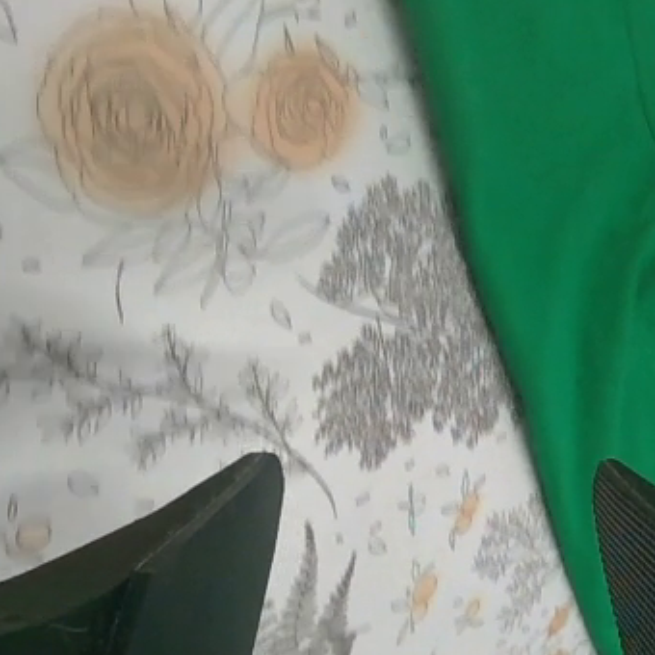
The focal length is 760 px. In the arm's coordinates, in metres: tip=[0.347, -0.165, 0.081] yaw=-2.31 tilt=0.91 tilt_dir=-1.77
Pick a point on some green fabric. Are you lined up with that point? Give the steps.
Green fabric: pixel (621, 64)
Going straight down, the gripper lands at: (232, 374)
Gap right in the picture ~ 0.154 m
Gap up in the picture ~ 0.066 m
Picture right, in the arm's axes = (cos(yaw), sin(yaw)) = (cos(-2.31), sin(-2.31)) = (-0.674, -0.739)
Picture up, in the arm's axes = (-sin(yaw), cos(yaw)) = (0.739, -0.674)
Move = gap right * picture right + gap up * picture up = 0.154 * (-0.674, -0.739) + 0.066 * (0.739, -0.674) = (-0.055, -0.158) m
Target = tip + move = (0.347, -0.165) + (-0.055, -0.158) = (0.292, -0.323) m
Distance to move = sqrt((-0.055)**2 + (-0.158)**2) = 0.167 m
Lined up (within 0.02 m)? 0.167 >= 0.02, so no
